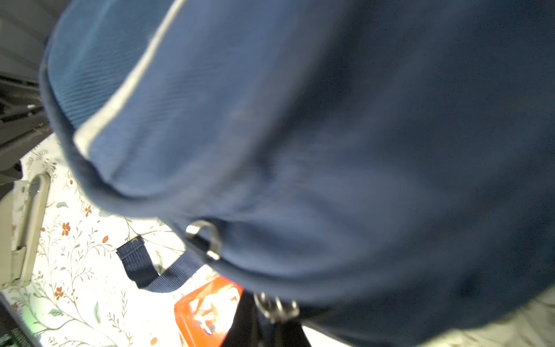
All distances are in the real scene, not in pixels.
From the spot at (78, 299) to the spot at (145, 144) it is 331mm.
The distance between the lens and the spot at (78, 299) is 252mm.
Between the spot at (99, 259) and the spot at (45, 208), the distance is 148mm.
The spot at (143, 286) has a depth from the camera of 225mm.
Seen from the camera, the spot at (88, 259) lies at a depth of 259mm.
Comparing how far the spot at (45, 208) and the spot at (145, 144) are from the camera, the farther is the spot at (45, 208).
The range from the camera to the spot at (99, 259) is 254mm.
